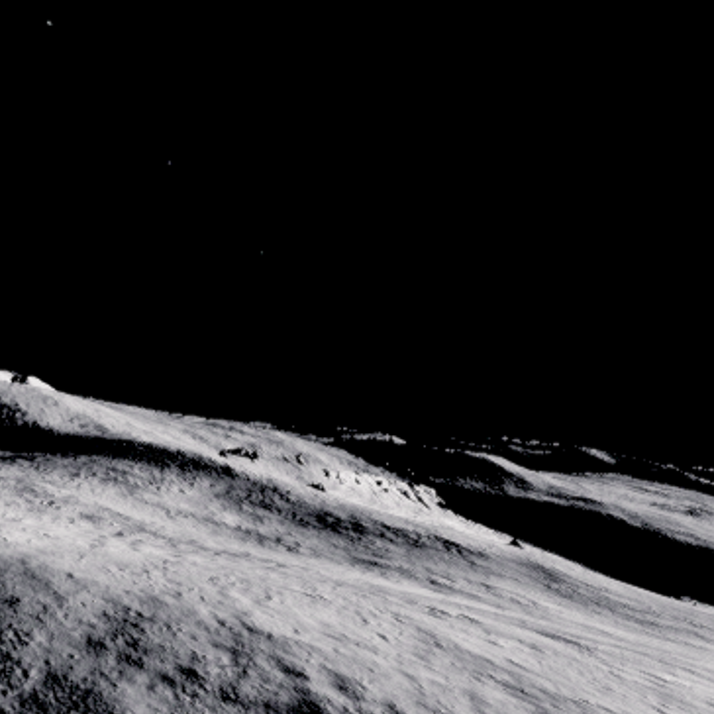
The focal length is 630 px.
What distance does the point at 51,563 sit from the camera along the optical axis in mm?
14191

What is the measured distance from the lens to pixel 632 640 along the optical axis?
40.8m

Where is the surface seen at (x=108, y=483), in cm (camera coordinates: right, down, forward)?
(-2559, 1334, 6002)

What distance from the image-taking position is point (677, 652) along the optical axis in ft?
131

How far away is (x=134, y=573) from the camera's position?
15757 mm

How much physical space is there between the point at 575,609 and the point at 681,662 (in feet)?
90.2

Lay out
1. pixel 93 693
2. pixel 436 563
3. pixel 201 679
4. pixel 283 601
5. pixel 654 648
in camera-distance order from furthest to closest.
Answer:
1. pixel 436 563
2. pixel 654 648
3. pixel 283 601
4. pixel 201 679
5. pixel 93 693

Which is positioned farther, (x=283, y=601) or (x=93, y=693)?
(x=283, y=601)

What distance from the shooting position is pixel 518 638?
19.8 meters

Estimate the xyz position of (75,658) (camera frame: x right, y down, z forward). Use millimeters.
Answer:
(-4905, 5312, 9699)

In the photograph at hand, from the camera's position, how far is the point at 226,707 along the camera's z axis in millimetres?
9418

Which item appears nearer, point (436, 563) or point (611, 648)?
point (611, 648)

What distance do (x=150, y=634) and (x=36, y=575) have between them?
3694 millimetres

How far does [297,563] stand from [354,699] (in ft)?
96.9

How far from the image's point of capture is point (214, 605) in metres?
14.4

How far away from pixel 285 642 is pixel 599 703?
7.35 meters

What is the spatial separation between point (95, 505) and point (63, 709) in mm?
40261

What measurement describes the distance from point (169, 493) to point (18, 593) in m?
54.7

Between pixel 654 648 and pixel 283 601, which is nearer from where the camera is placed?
pixel 283 601

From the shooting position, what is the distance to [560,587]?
57.8 m

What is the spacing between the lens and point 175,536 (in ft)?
130

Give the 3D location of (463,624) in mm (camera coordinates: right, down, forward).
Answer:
(3360, 8869, 20189)

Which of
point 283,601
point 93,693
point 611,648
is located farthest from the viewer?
point 611,648
